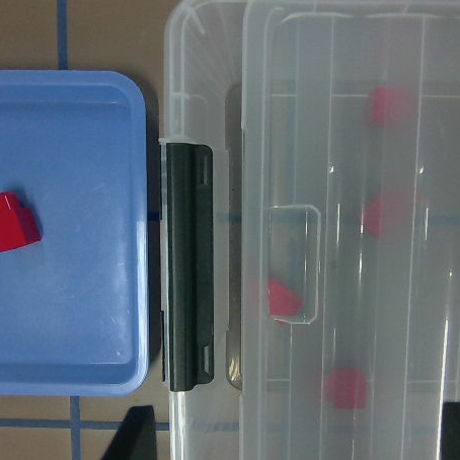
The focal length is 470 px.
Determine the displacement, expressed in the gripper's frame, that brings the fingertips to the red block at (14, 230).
0.263 meters to the left, 0.036 meters up, 0.320 meters forward
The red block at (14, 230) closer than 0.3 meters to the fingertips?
no
